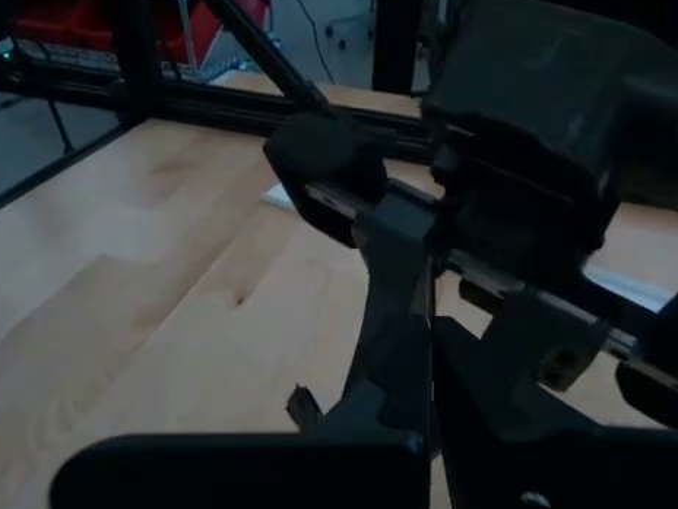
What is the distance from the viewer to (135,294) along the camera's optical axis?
1.157ft

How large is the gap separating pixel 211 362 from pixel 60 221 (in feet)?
0.709

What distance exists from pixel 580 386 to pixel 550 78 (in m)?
0.237

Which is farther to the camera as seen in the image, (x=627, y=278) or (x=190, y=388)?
(x=627, y=278)

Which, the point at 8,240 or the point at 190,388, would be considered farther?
the point at 8,240

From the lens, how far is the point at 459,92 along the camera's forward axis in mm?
124

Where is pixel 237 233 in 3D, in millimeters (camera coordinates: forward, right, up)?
(410, -84, 18)

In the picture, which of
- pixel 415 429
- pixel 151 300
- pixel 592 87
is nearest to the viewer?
pixel 415 429

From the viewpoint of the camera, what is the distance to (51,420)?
275 millimetres

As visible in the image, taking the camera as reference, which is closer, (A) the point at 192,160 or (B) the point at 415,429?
(B) the point at 415,429

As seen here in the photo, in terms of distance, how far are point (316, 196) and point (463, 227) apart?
6.4 cm

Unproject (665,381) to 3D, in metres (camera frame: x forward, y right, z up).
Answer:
(0.133, 0.096, -0.037)

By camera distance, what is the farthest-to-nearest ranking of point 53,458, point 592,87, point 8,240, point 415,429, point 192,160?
point 192,160 > point 8,240 > point 53,458 > point 592,87 > point 415,429

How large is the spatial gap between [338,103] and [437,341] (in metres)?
0.570

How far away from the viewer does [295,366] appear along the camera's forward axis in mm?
303

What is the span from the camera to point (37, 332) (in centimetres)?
32.5

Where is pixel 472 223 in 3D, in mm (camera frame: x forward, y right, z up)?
(159, 45, 11)

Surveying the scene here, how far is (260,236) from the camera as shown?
406 millimetres

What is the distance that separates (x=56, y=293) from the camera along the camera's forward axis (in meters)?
0.353

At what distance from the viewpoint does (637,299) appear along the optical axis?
347mm

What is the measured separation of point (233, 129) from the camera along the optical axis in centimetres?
55.7

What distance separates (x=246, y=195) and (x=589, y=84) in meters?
0.375

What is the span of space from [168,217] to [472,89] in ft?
1.162
